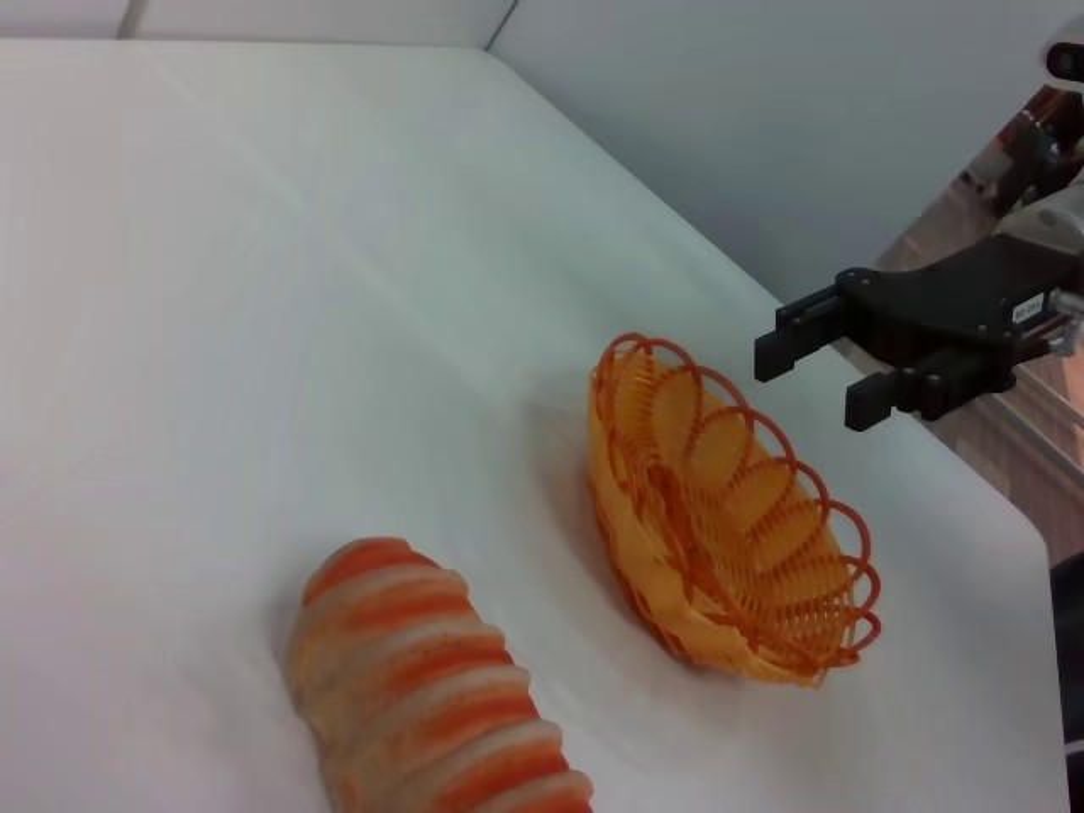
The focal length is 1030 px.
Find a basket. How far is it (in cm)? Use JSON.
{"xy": [729, 559], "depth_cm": 45.1}
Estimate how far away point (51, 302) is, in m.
0.340
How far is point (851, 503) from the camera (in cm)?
60.0
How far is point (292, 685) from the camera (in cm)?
28.9
